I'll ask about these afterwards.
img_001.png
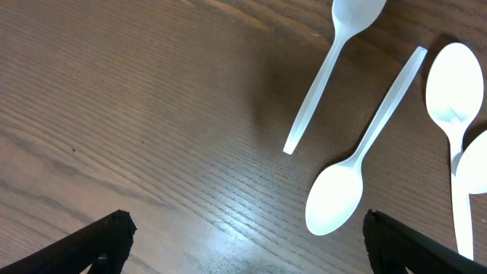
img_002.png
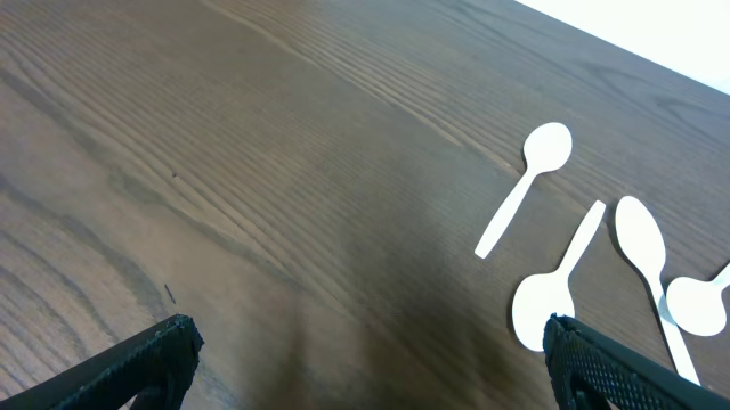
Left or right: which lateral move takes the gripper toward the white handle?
Right.
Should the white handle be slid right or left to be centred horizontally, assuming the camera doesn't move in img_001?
Left.
